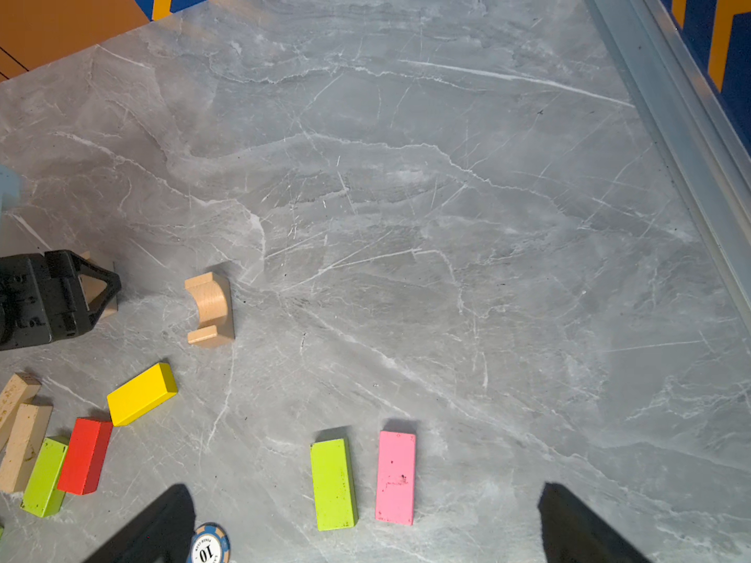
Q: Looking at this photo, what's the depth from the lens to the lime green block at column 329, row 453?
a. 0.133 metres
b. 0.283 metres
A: b
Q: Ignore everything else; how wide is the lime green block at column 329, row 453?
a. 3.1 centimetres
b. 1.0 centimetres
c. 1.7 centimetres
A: a
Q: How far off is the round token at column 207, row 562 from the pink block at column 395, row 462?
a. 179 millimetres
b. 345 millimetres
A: a
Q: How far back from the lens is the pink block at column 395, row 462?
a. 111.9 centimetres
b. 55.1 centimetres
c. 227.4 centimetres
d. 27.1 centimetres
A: d
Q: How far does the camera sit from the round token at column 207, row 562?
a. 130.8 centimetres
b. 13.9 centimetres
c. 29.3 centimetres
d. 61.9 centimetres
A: c
